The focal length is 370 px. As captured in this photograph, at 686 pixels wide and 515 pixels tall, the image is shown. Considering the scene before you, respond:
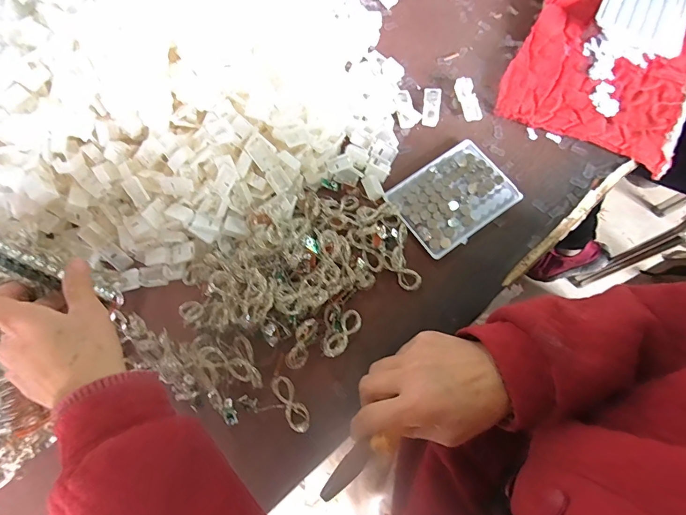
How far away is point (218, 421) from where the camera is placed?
34.3cm

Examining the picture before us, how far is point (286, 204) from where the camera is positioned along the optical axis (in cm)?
38.4

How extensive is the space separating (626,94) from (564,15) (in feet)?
0.446

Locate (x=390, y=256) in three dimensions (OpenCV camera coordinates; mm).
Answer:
(50, -1, 391)

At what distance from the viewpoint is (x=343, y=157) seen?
409mm

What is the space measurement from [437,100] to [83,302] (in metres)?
0.426

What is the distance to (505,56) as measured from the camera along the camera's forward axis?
48.2 centimetres

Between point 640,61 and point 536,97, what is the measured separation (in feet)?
0.487

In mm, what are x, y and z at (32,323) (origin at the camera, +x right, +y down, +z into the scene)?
(-223, 48, 266)

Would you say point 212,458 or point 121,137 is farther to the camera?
point 121,137

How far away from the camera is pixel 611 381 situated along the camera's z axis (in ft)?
0.836

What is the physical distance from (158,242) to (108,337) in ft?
0.426

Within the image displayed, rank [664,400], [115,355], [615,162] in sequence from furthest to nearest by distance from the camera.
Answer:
[615,162] > [115,355] > [664,400]

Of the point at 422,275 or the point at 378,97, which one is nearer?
the point at 422,275

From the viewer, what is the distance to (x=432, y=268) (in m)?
0.389

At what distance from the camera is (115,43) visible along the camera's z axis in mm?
340

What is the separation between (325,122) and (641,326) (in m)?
0.340

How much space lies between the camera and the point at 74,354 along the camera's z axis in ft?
0.854

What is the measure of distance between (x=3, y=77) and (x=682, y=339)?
631 millimetres

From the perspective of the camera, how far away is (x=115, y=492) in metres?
0.214

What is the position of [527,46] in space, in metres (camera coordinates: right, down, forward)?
(0.236, -0.270, 0.474)

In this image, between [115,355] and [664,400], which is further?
[115,355]

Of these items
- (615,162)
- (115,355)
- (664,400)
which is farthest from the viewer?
(615,162)
